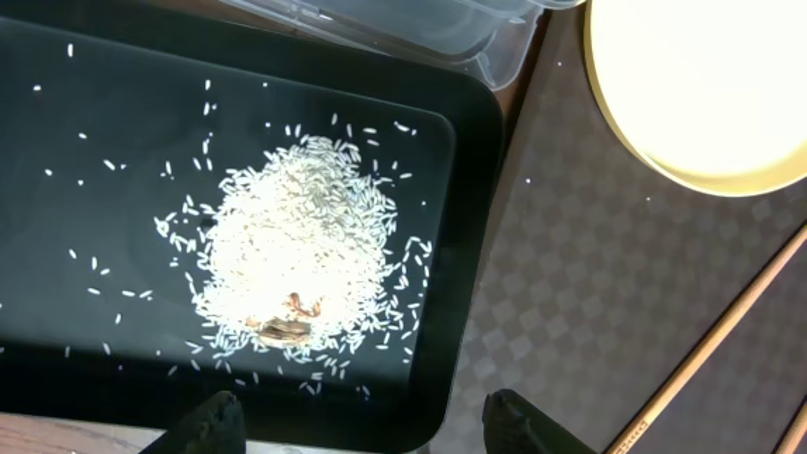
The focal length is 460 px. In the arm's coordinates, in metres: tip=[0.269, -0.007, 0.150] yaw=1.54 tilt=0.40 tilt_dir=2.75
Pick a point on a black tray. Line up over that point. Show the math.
Black tray: pixel (121, 93)
Where the gripper would land: (317, 291)
Error right in the picture ~ -0.097 m
Error up in the picture ~ 0.100 m
Picture right, in the arm's axes = (cos(yaw), sin(yaw)) = (cos(1.54), sin(1.54)) = (0.031, 1.000)
Picture up, in the arm's axes = (-sin(yaw), cos(yaw)) = (-1.000, 0.031)
Move = error right * picture right + error up * picture up = -0.097 * (0.031, 1.000) + 0.100 * (-1.000, 0.031) = (-0.103, -0.094) m
New position = tip + move = (0.269, -0.007) + (-0.103, -0.094) = (0.166, -0.101) m
Length of the move = sqrt((-0.103)**2 + (-0.094)**2) = 0.139 m
Lined up before the move (within 0.02 m)? 0.139 >= 0.02, so no
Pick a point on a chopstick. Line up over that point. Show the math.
Chopstick: pixel (733, 315)
Where the gripper would land: (317, 291)
Error right in the picture ~ 0.259 m
Error up in the picture ~ -0.018 m
Picture right, in the arm's axes = (cos(yaw), sin(yaw)) = (cos(1.54), sin(1.54)) = (0.031, 1.000)
Picture up, in the arm's axes = (-sin(yaw), cos(yaw)) = (-1.000, 0.031)
Move = error right * picture right + error up * picture up = 0.259 * (0.031, 1.000) + (-0.018) * (-1.000, 0.031) = (0.026, 0.258) m
New position = tip + move = (0.269, -0.007) + (0.026, 0.258) = (0.295, 0.251) m
Length of the move = sqrt(0.026**2 + 0.258**2) = 0.259 m
Lined up before the move (within 0.02 m)? 0.259 >= 0.02, so no
